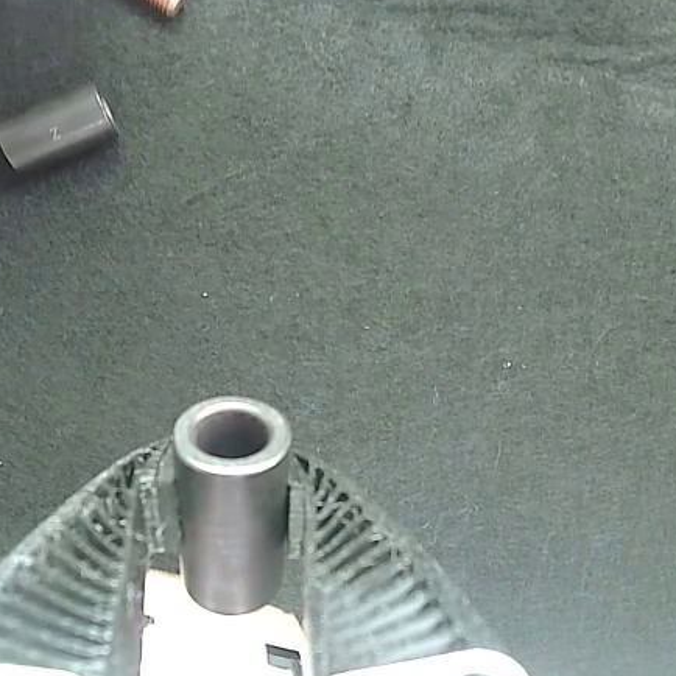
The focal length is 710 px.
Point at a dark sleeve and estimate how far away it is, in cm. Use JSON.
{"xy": [232, 528], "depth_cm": 11.8}
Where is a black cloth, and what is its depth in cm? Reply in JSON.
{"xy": [497, 274], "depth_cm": 24.7}
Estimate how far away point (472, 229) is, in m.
0.245
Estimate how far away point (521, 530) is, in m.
0.254
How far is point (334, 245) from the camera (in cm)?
24.3
